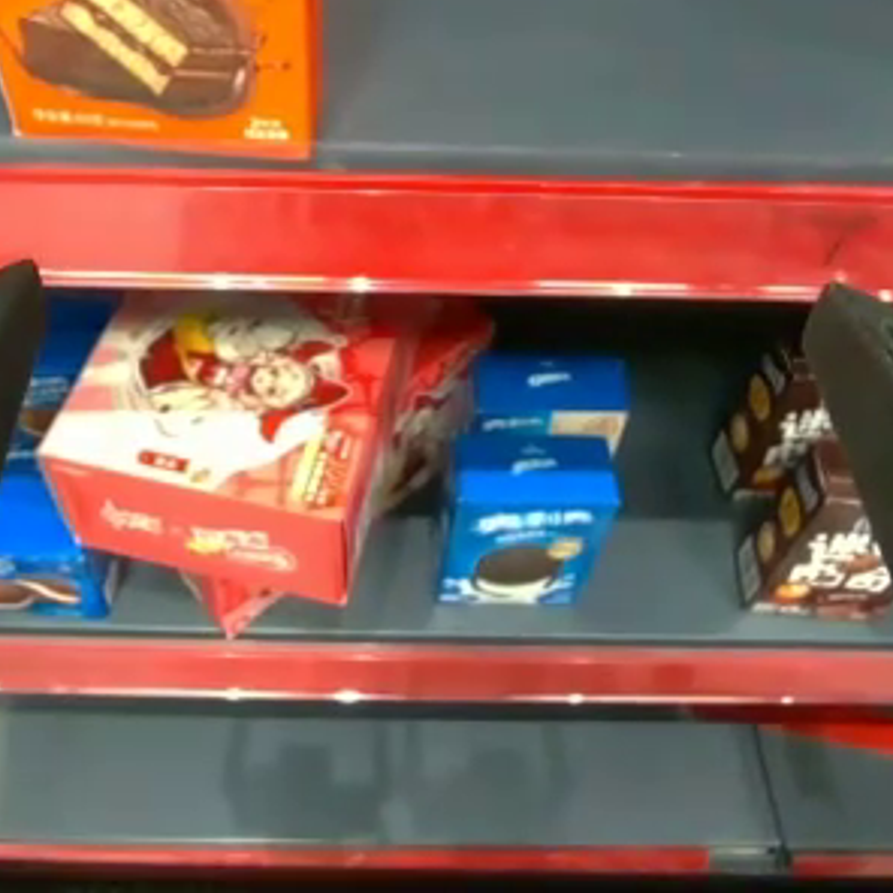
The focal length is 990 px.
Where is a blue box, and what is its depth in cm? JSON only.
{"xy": [538, 496], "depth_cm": 58.4}
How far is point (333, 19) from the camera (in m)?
0.379
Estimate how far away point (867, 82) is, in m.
0.362
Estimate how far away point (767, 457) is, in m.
0.666
